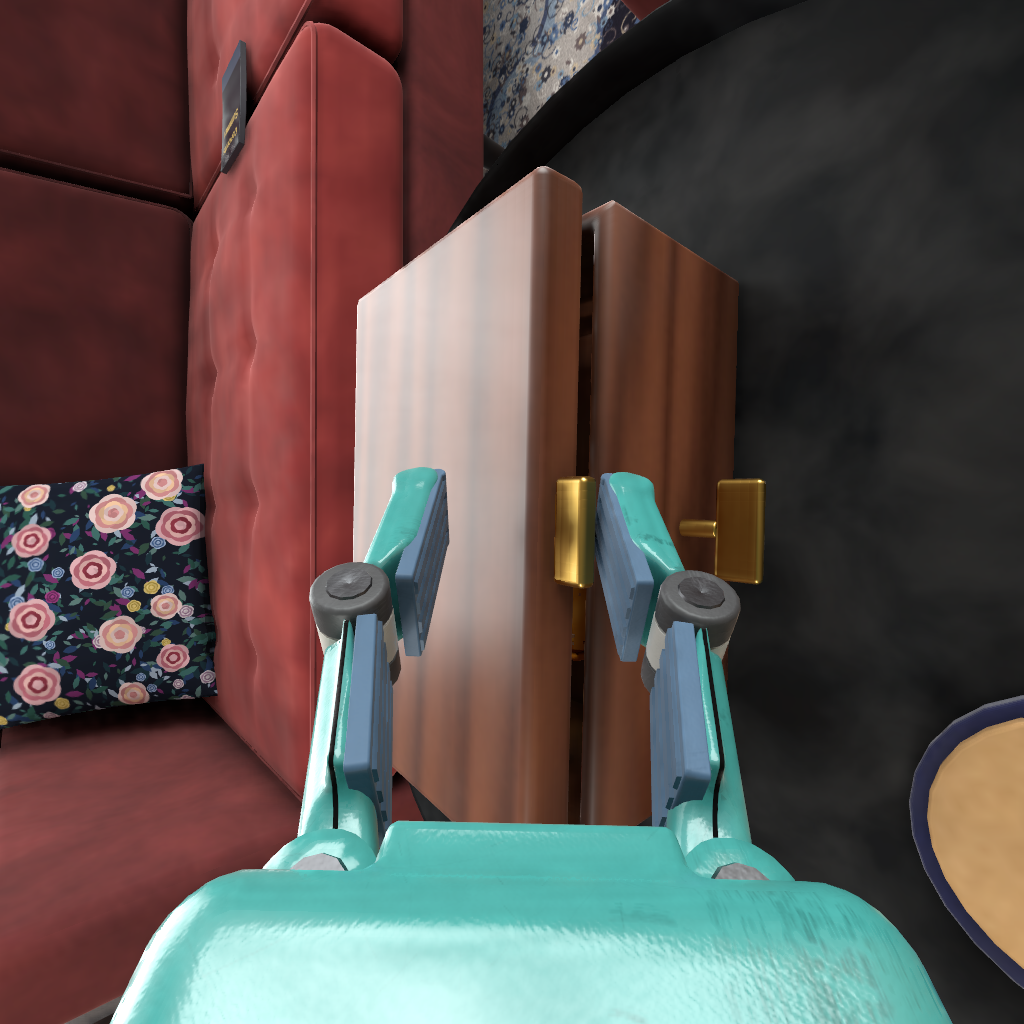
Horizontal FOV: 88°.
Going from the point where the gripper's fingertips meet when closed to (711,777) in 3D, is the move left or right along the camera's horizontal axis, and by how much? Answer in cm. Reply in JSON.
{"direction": "right", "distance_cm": 2.6}

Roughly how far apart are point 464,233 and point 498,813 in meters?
0.18

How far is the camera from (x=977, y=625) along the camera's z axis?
0.16 metres

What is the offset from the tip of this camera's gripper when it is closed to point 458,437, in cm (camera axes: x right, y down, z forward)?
(-2.0, -3.1, 3.6)

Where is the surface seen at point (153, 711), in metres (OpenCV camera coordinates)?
(-0.612, 0.341, 0.905)

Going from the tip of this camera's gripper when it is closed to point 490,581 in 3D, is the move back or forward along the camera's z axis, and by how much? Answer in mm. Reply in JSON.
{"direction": "forward", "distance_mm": 22}

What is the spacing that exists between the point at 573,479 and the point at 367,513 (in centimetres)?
11.9

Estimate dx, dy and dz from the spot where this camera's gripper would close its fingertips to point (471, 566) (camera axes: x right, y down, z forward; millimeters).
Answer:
(-15, 10, 30)

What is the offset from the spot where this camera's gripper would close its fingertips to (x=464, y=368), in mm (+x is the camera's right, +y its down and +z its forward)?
(-18, -53, 34)

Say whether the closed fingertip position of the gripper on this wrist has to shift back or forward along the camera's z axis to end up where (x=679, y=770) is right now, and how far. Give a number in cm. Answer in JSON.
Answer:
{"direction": "back", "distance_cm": 6.1}

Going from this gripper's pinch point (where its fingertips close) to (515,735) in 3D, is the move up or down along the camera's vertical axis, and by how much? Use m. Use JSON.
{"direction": "down", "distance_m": 0.056}

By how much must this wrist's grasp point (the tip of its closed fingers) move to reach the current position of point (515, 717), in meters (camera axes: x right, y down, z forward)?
(-0.002, 0.051, 0.012)

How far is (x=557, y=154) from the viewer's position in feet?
0.94

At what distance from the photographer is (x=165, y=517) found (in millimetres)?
808

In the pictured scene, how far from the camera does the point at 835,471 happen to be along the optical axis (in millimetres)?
189

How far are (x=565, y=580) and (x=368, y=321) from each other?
6.07 inches

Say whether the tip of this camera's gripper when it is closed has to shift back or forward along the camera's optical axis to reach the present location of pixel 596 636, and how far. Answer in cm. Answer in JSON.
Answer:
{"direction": "forward", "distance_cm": 2.6}

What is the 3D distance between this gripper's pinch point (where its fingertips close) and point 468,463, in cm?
4.2

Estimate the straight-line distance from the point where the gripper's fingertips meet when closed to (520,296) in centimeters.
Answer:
6.8

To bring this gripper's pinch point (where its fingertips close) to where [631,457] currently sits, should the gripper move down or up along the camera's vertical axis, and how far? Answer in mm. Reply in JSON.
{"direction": "up", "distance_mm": 24}
